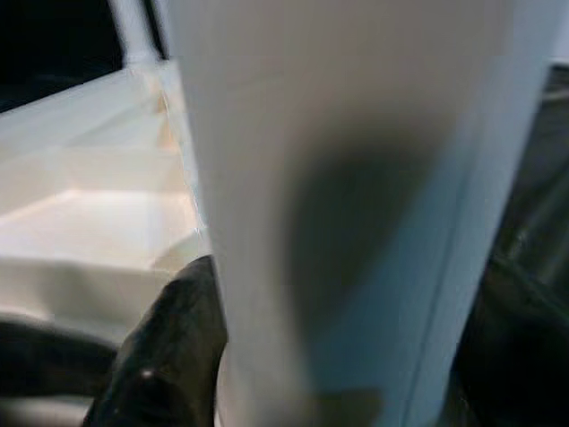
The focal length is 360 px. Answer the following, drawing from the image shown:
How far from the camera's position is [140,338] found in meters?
0.06

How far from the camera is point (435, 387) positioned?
0.06m

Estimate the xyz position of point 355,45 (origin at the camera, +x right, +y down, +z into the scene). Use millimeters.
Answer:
(10, -25, 52)

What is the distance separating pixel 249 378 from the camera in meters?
0.07

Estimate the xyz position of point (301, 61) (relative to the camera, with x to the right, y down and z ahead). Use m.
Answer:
(0.003, -0.023, 0.054)

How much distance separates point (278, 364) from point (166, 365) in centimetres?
1.8

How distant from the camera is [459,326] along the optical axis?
61mm

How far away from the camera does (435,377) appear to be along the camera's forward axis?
61mm

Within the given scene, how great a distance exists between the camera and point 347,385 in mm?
58

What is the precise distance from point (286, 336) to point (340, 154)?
1.20 inches

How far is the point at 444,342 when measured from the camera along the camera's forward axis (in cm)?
6.0

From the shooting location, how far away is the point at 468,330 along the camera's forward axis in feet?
0.20

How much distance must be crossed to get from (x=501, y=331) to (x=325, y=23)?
55 mm

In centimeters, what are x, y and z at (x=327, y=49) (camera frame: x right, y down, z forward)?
(0.6, -2.4, 5.3)

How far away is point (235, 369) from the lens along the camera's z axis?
6.7cm

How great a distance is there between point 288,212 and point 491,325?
0.124 feet

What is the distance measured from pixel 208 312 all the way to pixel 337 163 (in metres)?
0.03

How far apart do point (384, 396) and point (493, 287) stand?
0.03 meters
